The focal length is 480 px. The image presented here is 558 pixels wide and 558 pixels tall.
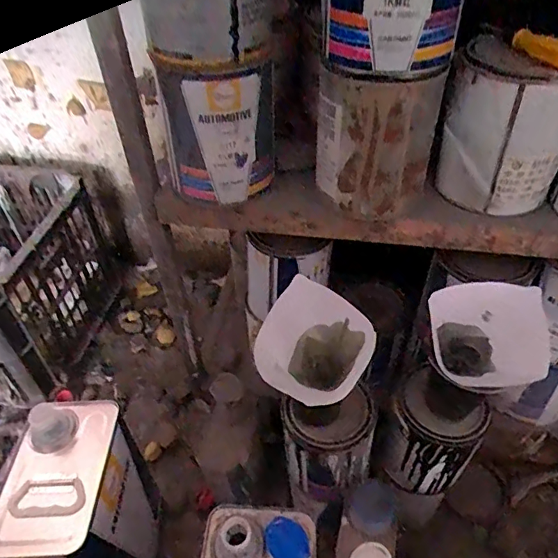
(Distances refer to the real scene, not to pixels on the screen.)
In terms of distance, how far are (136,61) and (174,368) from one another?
2.028ft

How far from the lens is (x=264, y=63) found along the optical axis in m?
0.421

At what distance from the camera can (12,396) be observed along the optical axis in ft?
2.632

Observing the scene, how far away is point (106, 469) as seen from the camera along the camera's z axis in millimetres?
517

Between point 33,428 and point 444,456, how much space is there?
18.12 inches

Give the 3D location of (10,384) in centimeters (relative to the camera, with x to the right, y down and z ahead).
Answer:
(-43.6, 17.1, 77.9)

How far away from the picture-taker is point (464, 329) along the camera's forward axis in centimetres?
50.6

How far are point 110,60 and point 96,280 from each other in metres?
0.684

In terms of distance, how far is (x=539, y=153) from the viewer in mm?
418

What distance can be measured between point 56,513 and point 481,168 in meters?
0.531

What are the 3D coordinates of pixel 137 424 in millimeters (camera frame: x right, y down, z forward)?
(-251, 258, 852)

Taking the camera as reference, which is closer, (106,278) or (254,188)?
(254,188)

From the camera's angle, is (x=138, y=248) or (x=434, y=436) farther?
(x=138, y=248)

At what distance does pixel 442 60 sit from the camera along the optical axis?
15.26 inches

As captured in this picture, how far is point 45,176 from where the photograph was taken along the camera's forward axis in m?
0.827

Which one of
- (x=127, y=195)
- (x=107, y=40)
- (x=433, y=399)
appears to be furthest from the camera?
(x=127, y=195)

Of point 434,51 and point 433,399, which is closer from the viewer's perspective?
point 434,51

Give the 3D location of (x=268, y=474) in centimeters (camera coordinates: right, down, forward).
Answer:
(-1.5, 29.4, 72.0)

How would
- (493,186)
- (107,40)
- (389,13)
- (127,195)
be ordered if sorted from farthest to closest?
1. (127,195)
2. (493,186)
3. (107,40)
4. (389,13)

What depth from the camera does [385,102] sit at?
386 millimetres

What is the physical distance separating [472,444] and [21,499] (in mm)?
477

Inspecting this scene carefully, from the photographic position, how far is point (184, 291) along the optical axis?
3.543 feet

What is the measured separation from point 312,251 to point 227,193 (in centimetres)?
13.7
